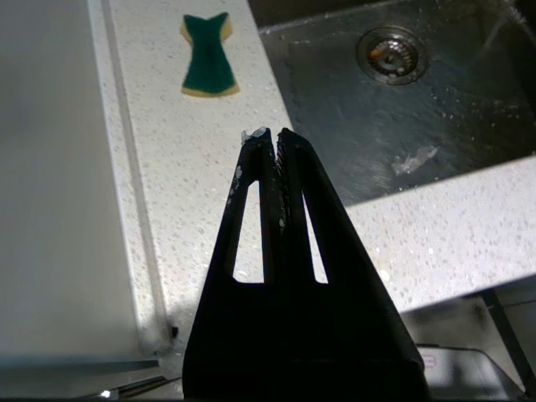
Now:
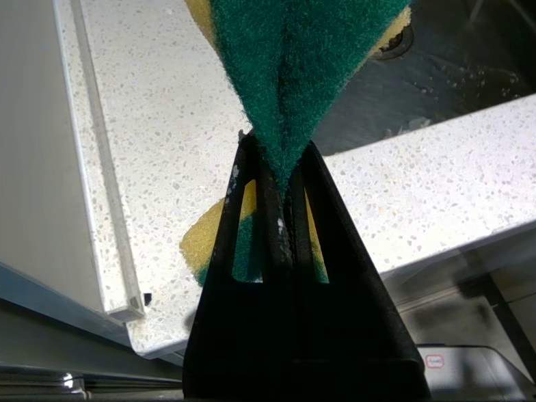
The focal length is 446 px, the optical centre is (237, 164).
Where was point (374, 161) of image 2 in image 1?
[376, 216]
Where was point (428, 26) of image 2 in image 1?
[443, 51]
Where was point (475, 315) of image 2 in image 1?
[471, 315]
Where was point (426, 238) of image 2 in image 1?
[417, 291]
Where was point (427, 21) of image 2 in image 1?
[443, 46]
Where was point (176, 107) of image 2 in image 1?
[202, 155]
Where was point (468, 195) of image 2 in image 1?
[458, 253]
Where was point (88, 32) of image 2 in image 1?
[124, 76]
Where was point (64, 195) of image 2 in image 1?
[111, 254]
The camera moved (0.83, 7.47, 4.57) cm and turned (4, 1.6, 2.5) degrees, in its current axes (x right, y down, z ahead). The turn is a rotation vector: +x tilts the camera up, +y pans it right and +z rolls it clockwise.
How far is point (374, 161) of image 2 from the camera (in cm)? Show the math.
Same point in image 1: (376, 216)
Lens distortion: small
With the camera's turn undone = (376, 216) rotated by (-4, -1.6, -2.5) degrees = (367, 241)
Disparity in y = 241 - 161 = 80 px
Pixels from centre = 241 - 164 = 77 px
Depth = (focal length * move down - pixels from centre * move ahead) / disparity = (446 * 7.47 - 77 * 4.57) / 80 = (3331.62 - 351.89) / 80 = 2979.73 / 80 = 37.2 cm
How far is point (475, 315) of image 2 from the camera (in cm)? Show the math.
Same point in image 1: (471, 315)
Lens distortion: small
With the camera's turn undone = (471, 315) rotated by (-4, -1.6, -2.5) degrees = (468, 338)
Disparity in y = 338 - 315 = 23 px
Pixels from centre = 338 - 164 = 174 px
Depth = (focal length * move down - pixels from centre * move ahead) / disparity = (446 * 7.47 - 174 * 4.57) / 23 = (3331.62 - 795.18) / 23 = 2536.44 / 23 = 110.3 cm
